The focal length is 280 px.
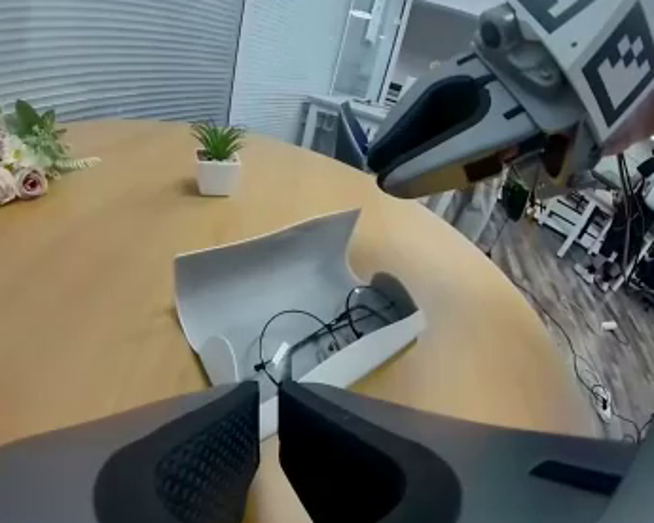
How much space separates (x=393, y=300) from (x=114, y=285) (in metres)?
0.222

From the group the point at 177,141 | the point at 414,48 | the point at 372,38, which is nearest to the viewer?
the point at 177,141

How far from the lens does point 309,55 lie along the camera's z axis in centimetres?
139.3

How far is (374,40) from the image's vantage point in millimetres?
2204

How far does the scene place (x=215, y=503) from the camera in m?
0.069

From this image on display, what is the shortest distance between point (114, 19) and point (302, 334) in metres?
0.855

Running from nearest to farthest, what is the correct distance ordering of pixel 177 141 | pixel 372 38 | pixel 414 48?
pixel 177 141 → pixel 372 38 → pixel 414 48

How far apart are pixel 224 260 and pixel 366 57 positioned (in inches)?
108.33

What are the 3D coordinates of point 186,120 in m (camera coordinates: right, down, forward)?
(-0.475, -0.499, 0.849)

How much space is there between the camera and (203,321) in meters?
0.181

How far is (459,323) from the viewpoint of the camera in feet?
0.879

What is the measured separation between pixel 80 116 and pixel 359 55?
2232 mm

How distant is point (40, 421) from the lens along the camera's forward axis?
0.306ft

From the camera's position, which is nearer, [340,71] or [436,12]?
[340,71]

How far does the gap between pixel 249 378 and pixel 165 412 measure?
9.0 cm

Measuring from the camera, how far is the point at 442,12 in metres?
3.022

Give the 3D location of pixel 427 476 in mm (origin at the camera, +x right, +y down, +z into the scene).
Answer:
(24, 48, 56)

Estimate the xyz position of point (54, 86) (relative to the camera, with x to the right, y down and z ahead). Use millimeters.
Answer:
(-605, -407, 401)

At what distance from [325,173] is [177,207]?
0.933 feet

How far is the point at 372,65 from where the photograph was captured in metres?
2.460

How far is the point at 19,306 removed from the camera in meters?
0.131

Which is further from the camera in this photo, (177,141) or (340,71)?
(340,71)

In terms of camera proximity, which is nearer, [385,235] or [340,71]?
[385,235]
